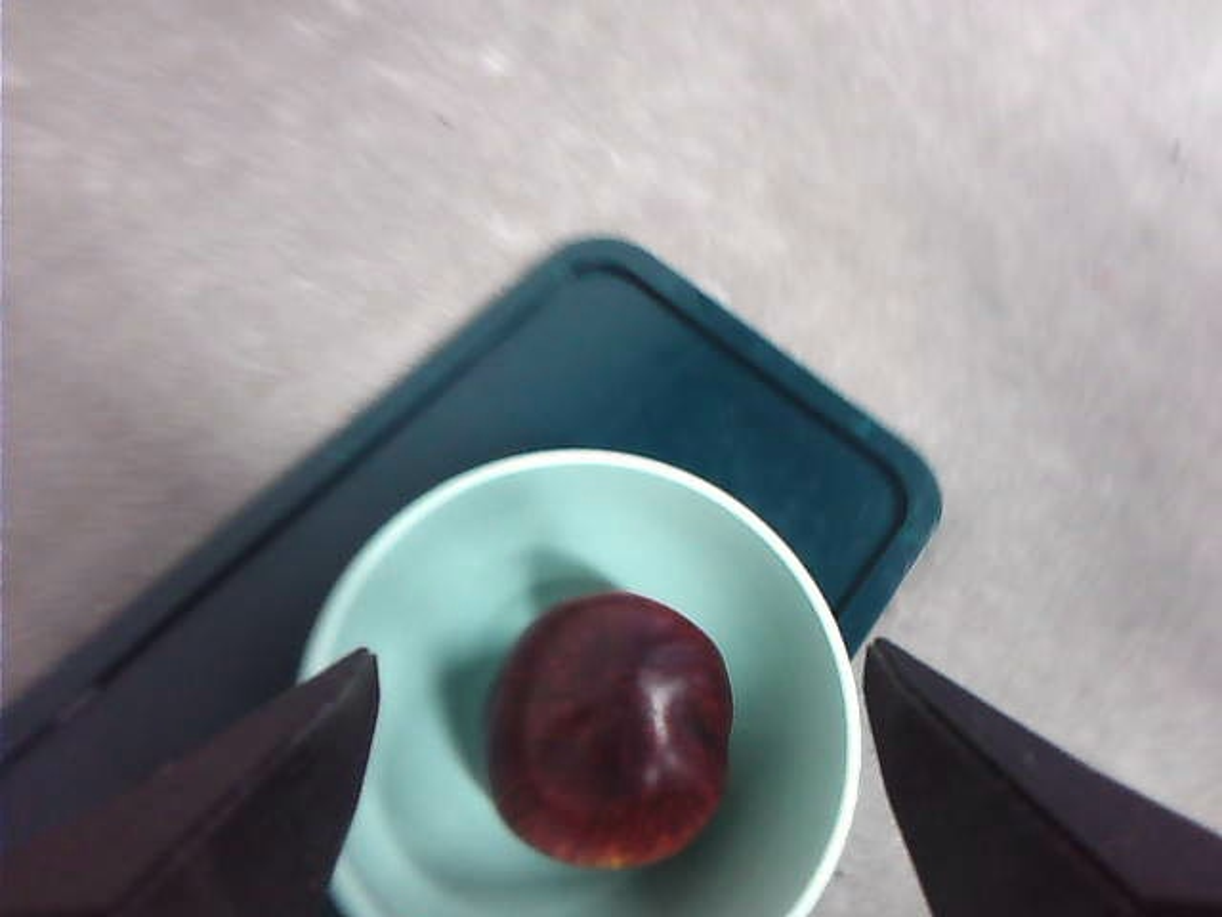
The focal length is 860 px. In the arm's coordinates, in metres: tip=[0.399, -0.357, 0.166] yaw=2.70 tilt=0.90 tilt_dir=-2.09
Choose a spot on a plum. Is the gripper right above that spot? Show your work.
Plum: at (611, 755)
Where the gripper would land: (596, 775)
Error right in the image ~ 0.003 m
Error up in the image ~ 0.004 m
Image right, in the arm's axes = (cos(yaw), sin(yaw)) = (cos(2.70), sin(2.70)) = (-0.904, 0.427)
Image up, in the arm's axes = (-sin(yaw), cos(yaw)) = (-0.427, -0.904)
Move = error right * image right + error up * image up = 0.003 * (-0.904, 0.427) + 0.004 * (-0.427, -0.904) = (-0.004, -0.002) m
Target = tip + move = (0.399, -0.357) + (-0.004, -0.002) = (0.395, -0.359) m
Distance to move = sqrt((-0.004)**2 + (-0.002)**2) = 0.004 m
Lined up (within 0.02 m)? 0.004 < 0.02, so yes
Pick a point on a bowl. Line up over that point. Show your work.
Bowl: at (766, 631)
Where the gripper would land: (596, 775)
Error right in the image ~ 0.044 m
Error up in the image ~ 0.038 m
Image right, in the arm's axes = (cos(yaw), sin(yaw)) = (cos(2.70), sin(2.70)) = (-0.904, 0.427)
Image up, in the arm's axes = (-sin(yaw), cos(yaw)) = (-0.427, -0.904)
Move = error right * image right + error up * image up = 0.044 * (-0.904, 0.427) + 0.038 * (-0.427, -0.904) = (-0.056, -0.016) m
Target = tip + move = (0.399, -0.357) + (-0.056, -0.016) = (0.343, -0.373) m
Distance to move = sqrt((-0.056)**2 + (-0.016)**2) = 0.058 m
Lined up already (within 0.02 m)? 0.058 >= 0.02, so no
